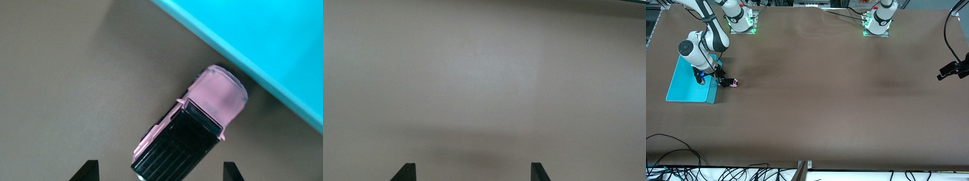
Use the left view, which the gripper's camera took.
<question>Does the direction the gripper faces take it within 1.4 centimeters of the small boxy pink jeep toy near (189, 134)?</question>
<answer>No</answer>
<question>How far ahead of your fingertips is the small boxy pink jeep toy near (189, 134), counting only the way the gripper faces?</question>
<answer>Around 15 millimeters</answer>
